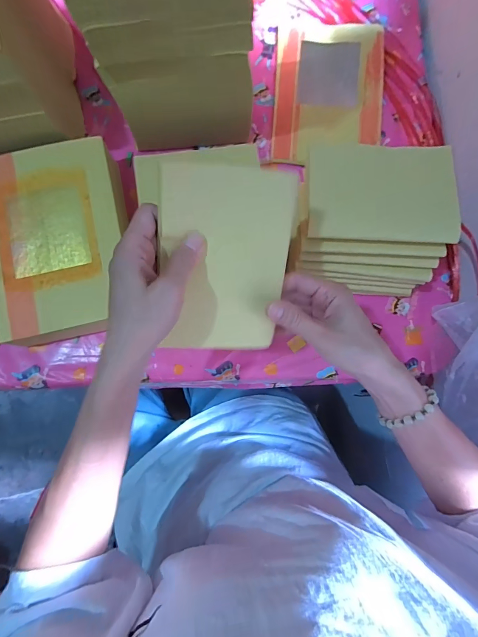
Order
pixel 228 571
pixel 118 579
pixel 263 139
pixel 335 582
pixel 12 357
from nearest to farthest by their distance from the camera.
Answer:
1. pixel 335 582
2. pixel 228 571
3. pixel 118 579
4. pixel 12 357
5. pixel 263 139

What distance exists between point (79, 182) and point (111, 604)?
1.441 ft

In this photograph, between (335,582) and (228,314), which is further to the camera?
(228,314)

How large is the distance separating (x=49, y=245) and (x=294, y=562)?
405 millimetres

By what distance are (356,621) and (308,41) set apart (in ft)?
2.23

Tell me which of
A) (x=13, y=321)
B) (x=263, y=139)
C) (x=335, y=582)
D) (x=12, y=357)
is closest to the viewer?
(x=335, y=582)

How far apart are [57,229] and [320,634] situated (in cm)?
44.1

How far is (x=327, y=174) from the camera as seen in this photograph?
0.43 m

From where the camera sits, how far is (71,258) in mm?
395

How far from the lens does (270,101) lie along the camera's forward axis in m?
0.50

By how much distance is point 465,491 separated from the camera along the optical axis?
314 mm

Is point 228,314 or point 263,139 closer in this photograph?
point 228,314

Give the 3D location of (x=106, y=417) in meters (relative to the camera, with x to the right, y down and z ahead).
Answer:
(-0.102, 0.076, 0.254)

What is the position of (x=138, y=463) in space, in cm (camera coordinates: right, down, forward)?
(-17.7, 25.5, 57.9)

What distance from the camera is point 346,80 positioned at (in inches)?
19.52

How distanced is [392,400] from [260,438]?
0.27 metres

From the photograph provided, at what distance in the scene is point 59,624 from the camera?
24.2cm

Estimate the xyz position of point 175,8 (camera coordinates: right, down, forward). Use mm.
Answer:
(-58, -281, 300)

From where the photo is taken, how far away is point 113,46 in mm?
319

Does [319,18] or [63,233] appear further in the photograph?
[319,18]

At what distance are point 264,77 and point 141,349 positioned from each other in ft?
1.57

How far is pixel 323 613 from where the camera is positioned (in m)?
0.19

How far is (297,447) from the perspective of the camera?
509 millimetres
